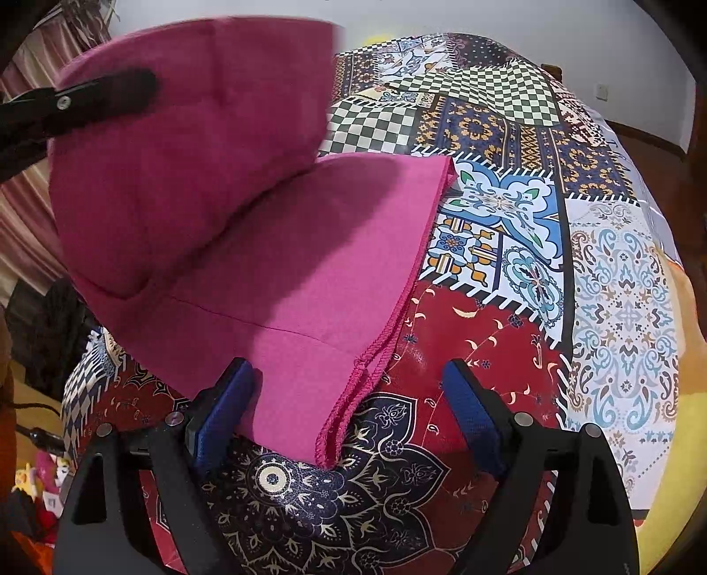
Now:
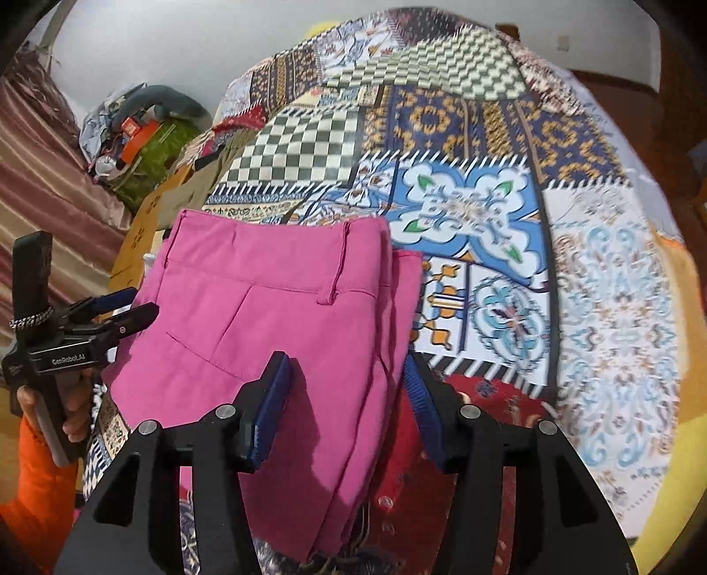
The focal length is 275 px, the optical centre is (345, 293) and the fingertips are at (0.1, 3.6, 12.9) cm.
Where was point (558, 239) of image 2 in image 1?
[574, 233]
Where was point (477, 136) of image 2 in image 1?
[513, 151]
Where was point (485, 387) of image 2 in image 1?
[515, 319]
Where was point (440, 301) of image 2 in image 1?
[478, 252]
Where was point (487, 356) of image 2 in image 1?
[516, 298]
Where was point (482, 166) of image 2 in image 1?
[515, 174]
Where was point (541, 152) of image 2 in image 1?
[566, 171]
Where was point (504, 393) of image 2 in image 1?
[529, 329]
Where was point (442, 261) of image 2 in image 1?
[480, 227]
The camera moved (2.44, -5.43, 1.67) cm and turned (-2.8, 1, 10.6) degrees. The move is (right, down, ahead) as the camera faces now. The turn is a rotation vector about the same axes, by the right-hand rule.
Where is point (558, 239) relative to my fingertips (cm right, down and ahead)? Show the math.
In image 1: (574, 233)
Lens distortion: too large to triangulate
Depth ~ 15.1 cm
Right of the camera ~ 15.4 cm
Down from the camera ~ -3.9 cm
Offset = (right, down, depth) - fingertips = (15.4, -3.9, 15.1) - (0.1, 3.6, 12.9) = (15.3, -7.5, 2.2) cm
Between the fingers? no
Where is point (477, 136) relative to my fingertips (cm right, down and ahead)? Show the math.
In image 1: (513, 151)
Lens distortion: too large to triangulate
Depth ~ 22.9 cm
Right of the camera ~ 13.8 cm
Down from the camera ~ -16.4 cm
Offset = (right, down, depth) - fingertips = (13.8, -16.4, 22.9) - (0.1, 3.6, 12.9) = (13.7, -20.0, 10.0) cm
Between the fingers? no
